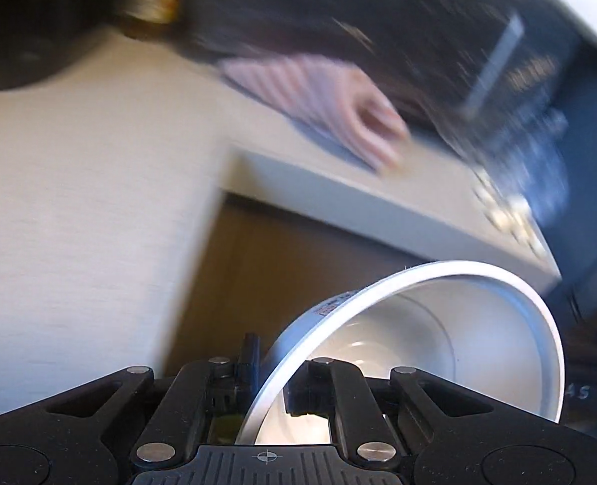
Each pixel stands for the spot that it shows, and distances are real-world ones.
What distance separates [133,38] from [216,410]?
1.727 ft

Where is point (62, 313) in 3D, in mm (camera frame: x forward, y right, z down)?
(166, -125, 37)

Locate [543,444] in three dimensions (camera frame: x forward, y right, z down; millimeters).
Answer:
(54, 50, 39)

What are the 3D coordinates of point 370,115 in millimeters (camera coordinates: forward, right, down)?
(367, 76, -132)

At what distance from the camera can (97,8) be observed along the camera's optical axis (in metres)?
0.307

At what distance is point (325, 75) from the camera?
359mm

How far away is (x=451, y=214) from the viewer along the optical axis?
38.7 centimetres

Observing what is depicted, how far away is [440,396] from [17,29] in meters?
0.411

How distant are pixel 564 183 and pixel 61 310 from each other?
60.9 centimetres

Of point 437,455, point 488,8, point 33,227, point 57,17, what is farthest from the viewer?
point 488,8

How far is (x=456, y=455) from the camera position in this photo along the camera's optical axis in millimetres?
56

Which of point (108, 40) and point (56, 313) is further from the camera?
point (108, 40)

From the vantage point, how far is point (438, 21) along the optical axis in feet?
1.148

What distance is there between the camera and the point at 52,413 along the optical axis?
0.209ft

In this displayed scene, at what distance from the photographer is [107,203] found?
232 mm

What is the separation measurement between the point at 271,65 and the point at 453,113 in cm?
24.1

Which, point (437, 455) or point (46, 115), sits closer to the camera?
point (437, 455)

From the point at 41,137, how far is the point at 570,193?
65.3cm

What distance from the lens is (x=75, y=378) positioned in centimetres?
14.6

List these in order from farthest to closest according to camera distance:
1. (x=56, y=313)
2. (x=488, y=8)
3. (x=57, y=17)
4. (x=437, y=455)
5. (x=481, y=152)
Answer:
(x=481, y=152)
(x=488, y=8)
(x=57, y=17)
(x=56, y=313)
(x=437, y=455)

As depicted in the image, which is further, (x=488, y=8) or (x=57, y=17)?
(x=488, y=8)

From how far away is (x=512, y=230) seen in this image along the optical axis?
0.426 meters

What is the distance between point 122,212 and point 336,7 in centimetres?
31.8
